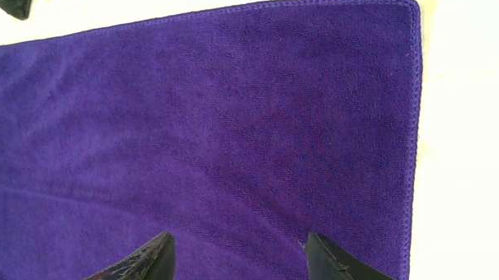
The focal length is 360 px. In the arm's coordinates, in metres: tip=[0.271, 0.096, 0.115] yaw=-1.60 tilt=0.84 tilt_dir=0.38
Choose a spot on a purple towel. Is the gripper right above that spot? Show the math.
Purple towel: pixel (212, 125)
Spot straight below the gripper: (305, 205)
Error right in the picture ≈ -0.070 m
Error up in the picture ≈ 0.054 m
Picture right, in the arm's axes = (cos(yaw), sin(yaw)) = (cos(-1.60), sin(-1.60)) = (-0.029, -1.000)
Picture up, in the arm's axes = (-sin(yaw), cos(yaw)) = (1.000, -0.029)
Move = error right * picture right + error up * picture up = -0.070 * (-0.029, -1.000) + 0.054 * (1.000, -0.029) = (0.056, 0.068) m
Target = tip + move = (0.271, 0.096) + (0.056, 0.068) = (0.327, 0.164) m
Distance to move = sqrt(0.056^2 + 0.068^2) = 0.088 m
Lined up (within 0.02 m)? 0.088 >= 0.02, so no
